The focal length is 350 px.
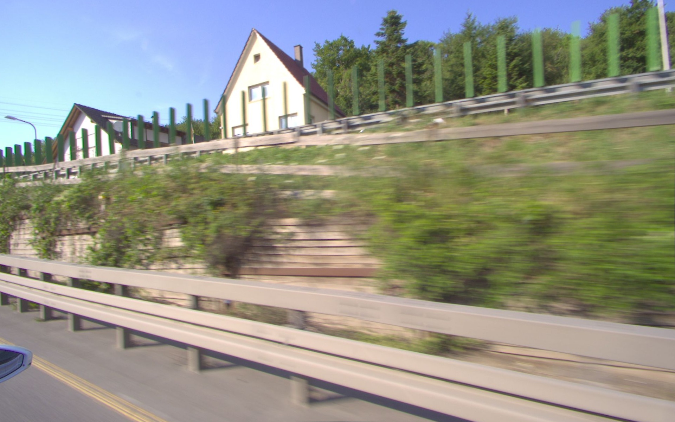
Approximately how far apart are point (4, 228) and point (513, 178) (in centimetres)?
1364

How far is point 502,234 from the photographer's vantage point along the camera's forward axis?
345 cm

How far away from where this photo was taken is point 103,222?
291 inches

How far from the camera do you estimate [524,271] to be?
331 centimetres

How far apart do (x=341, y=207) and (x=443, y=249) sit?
1646 millimetres

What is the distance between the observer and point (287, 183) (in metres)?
6.33

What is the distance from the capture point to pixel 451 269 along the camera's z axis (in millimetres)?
3560

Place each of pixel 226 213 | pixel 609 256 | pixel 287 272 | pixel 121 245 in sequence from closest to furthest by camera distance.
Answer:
pixel 609 256
pixel 287 272
pixel 226 213
pixel 121 245

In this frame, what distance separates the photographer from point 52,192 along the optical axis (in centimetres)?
835

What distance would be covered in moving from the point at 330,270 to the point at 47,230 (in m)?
8.26

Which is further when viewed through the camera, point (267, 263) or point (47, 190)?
point (47, 190)

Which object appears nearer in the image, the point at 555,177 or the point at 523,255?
the point at 523,255

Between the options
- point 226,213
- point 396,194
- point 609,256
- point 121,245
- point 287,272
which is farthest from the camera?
point 121,245

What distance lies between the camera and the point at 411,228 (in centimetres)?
381

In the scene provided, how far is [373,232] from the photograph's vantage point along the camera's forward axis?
434 centimetres

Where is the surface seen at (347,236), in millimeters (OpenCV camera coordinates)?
(122, 245, 4528)

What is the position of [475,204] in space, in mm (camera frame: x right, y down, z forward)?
(1502, -139, 3781)

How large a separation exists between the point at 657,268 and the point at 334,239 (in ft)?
10.6

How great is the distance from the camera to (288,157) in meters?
7.97

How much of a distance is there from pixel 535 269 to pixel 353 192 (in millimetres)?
2260

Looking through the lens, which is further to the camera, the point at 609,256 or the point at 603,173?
the point at 603,173

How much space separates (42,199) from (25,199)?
120cm

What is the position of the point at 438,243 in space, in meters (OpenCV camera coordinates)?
(1.12, 0.28, 3.82)
